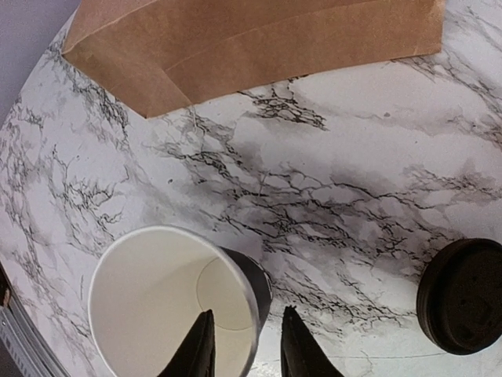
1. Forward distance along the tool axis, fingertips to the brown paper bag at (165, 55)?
I'd say 14.2 cm.
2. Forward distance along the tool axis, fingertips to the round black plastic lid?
I'd say 2.2 cm.
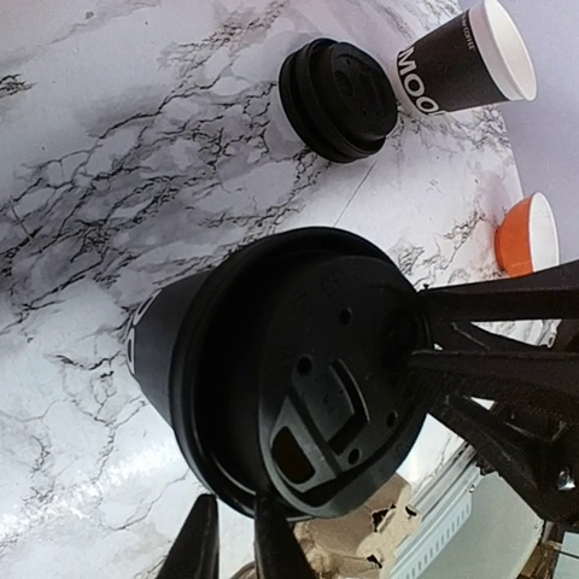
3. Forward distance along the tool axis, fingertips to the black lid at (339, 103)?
I'd say 19.0 cm.
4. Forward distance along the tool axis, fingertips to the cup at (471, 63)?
I'd say 21.7 cm.
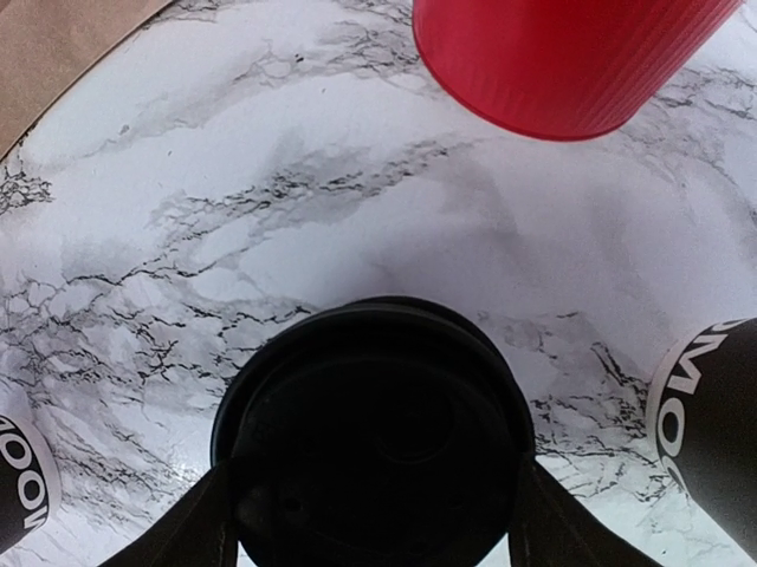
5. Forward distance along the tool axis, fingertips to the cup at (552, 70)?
I'd say 5.0 cm.
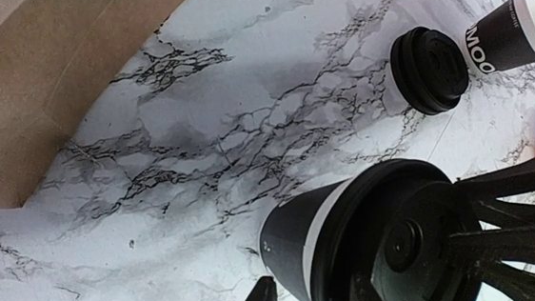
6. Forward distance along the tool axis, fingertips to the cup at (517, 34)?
I'd say 23.7 cm.
